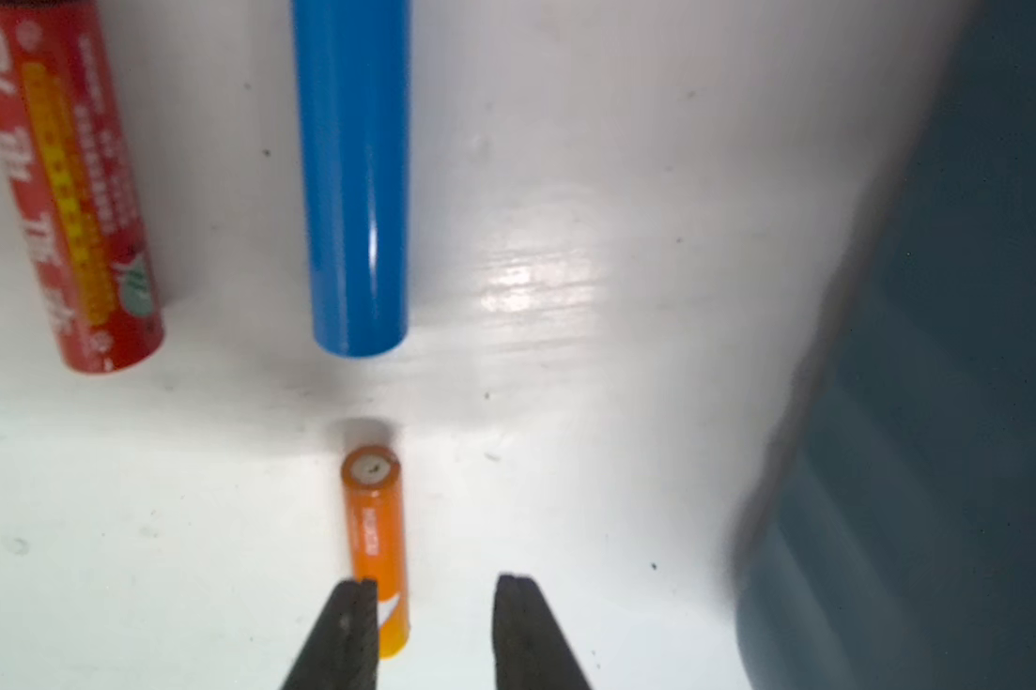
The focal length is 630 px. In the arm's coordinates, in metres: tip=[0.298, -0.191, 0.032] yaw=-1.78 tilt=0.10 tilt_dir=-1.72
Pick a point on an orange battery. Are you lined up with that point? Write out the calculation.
Orange battery: pixel (377, 543)
Where the gripper would land: (431, 483)
Error right in the picture ≈ -0.010 m
Error up in the picture ≈ -0.005 m
Picture right, in the arm's axes = (cos(yaw), sin(yaw)) = (cos(-1.78), sin(-1.78)) = (-0.208, -0.978)
Picture up, in the arm's axes = (-sin(yaw), cos(yaw)) = (0.978, -0.208)
Move = error right × picture right + error up × picture up = -0.010 × (-0.208, -0.978) + (-0.005) × (0.978, -0.208) = (-0.003, 0.011) m
Goal = tip + move = (0.298, -0.191) + (-0.003, 0.011) = (0.295, -0.180) m
Distance to move = √((-0.003)² + 0.011²) = 0.011 m
Lined up (within 0.02 m)? 0.011 < 0.02, so yes
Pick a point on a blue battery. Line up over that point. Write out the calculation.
Blue battery: pixel (349, 144)
Where the gripper would land: (431, 483)
Error right in the picture ≈ -0.010 m
Error up in the picture ≈ 0.066 m
Picture right, in the arm's axes = (cos(yaw), sin(yaw)) = (cos(-1.78), sin(-1.78)) = (-0.208, -0.978)
Picture up, in the arm's axes = (-sin(yaw), cos(yaw)) = (0.978, -0.208)
Move = error right × picture right + error up × picture up = -0.010 × (-0.208, -0.978) + 0.066 × (0.978, -0.208) = (0.067, -0.004) m
Goal = tip + move = (0.298, -0.191) + (0.067, -0.004) = (0.365, -0.195) m
Distance to move = √(0.067² + (-0.004)²) = 0.067 m
Lined up before the move (within 0.02 m)? 0.067 ≥ 0.02, so no
